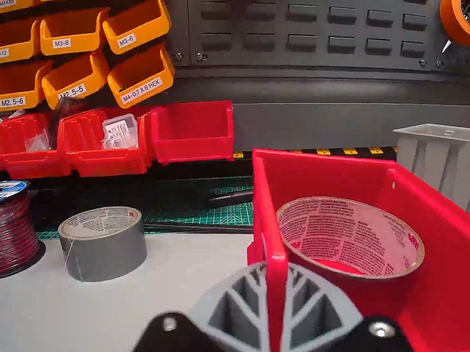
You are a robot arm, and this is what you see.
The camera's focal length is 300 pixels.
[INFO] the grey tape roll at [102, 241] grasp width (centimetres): 8.1
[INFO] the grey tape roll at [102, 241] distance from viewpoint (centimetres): 28.1
